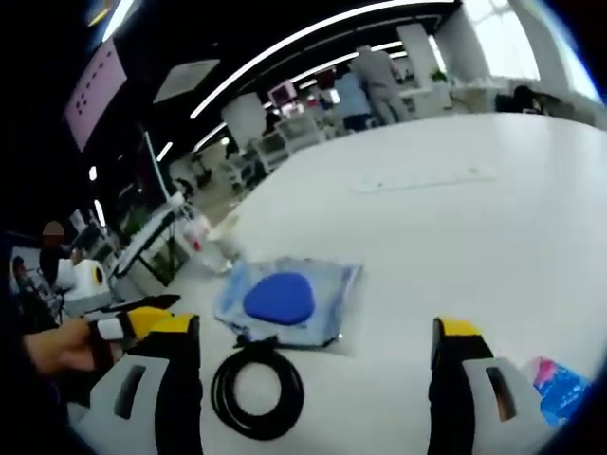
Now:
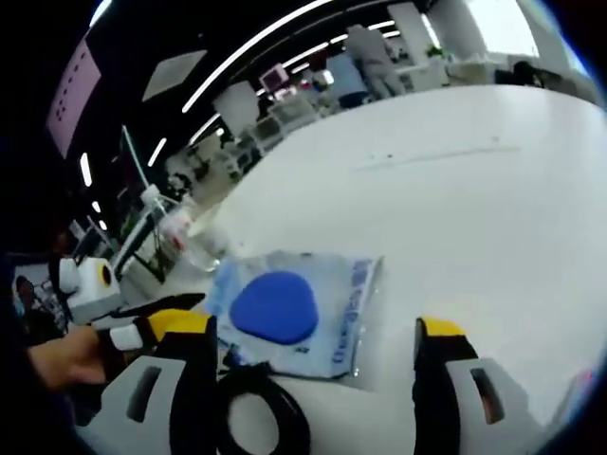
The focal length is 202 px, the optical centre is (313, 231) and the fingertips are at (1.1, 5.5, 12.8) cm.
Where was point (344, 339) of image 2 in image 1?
[332, 319]
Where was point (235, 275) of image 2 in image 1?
[247, 274]
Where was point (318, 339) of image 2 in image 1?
[313, 320]
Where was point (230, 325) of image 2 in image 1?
[243, 313]
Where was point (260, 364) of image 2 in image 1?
[268, 338]
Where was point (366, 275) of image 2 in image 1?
[351, 275]
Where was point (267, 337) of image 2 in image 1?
[274, 320]
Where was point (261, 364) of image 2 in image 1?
[269, 338]
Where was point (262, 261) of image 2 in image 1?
[271, 264]
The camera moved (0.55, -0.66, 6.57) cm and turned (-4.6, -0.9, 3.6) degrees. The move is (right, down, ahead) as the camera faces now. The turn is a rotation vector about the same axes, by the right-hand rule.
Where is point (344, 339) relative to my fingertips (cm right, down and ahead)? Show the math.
Match in image 1: (332, 319)
Lens distortion: too large to triangulate
Depth ≈ 12.2 cm
Right of the camera ≈ 2.1 cm
Down from the camera ≈ 7.4 cm
From the fingertips = (right, down, depth) − fingertips = (2.1, 7.4, 12.2) − (1.1, 5.5, 12.8) = (1.0, 1.9, -0.6) cm
Would the fingertips close on that exact spot? no
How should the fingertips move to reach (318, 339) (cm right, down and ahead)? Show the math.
Match in image 1: (313, 320)
Lens distortion: too large to triangulate
Depth ≈ 14.0 cm
Right of the camera ≈ 0.4 cm
Down from the camera ≈ 8.4 cm
From the fingertips = (right, down, depth) − fingertips = (0.4, 8.4, 14.0) − (1.1, 5.5, 12.8) = (-0.7, 2.9, 1.2) cm
Would the fingertips close on that exact spot? no
